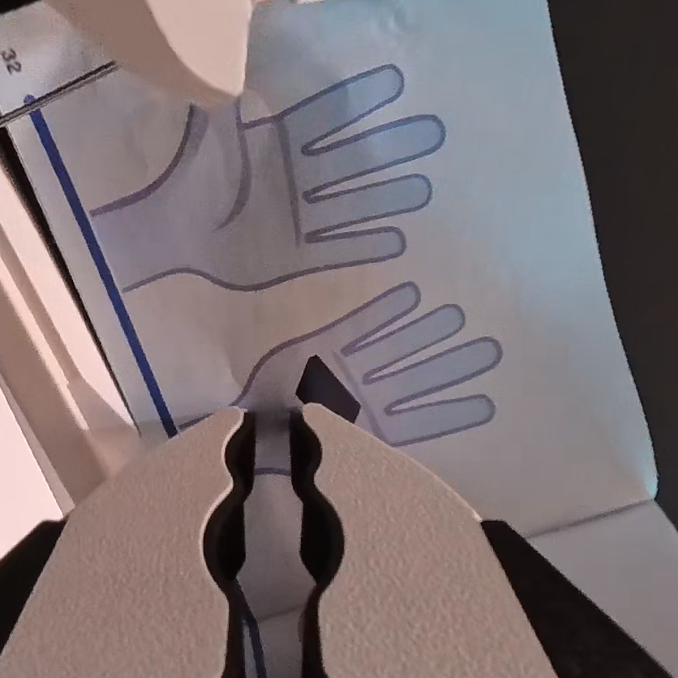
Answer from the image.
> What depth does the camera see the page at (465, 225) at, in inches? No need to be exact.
Depth: 5 in.
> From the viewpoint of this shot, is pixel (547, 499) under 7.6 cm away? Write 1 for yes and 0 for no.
0
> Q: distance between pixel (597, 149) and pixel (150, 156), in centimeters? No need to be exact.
Looks like 9 cm.
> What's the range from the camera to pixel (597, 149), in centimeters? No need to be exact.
14 cm or so.
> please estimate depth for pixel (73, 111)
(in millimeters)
Looks like 129 mm.
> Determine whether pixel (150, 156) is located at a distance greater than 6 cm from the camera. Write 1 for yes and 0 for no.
1
